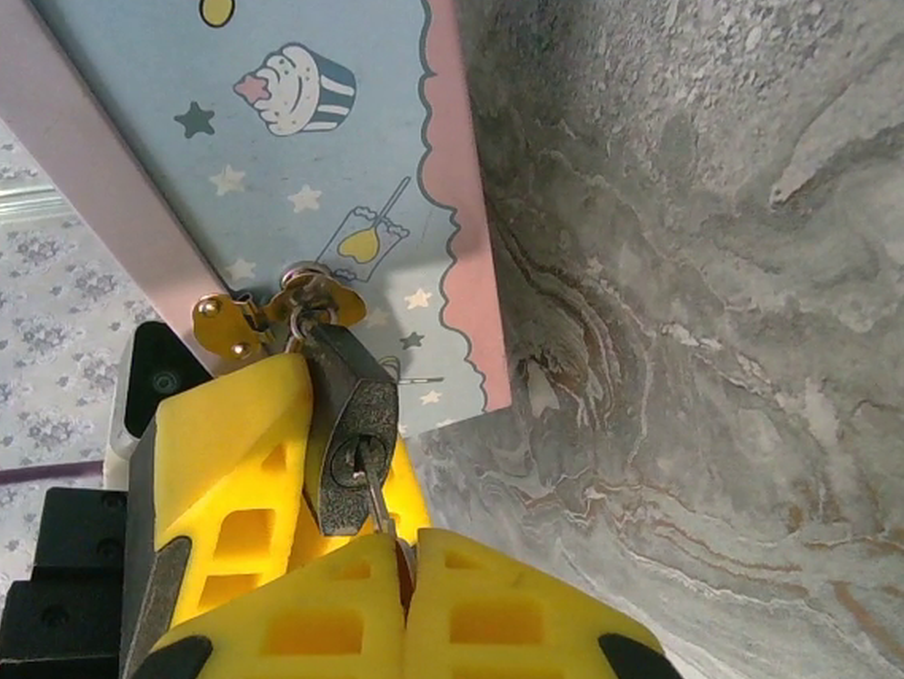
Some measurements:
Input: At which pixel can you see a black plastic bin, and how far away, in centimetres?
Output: The camera can't see the black plastic bin from here.
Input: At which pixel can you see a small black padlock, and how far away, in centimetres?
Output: (x=351, y=419), 11 centimeters
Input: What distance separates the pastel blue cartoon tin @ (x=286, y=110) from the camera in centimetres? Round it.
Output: about 11 centimeters
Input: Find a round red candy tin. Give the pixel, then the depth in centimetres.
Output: I'd need a view that shows the round red candy tin, and this one doesn't.
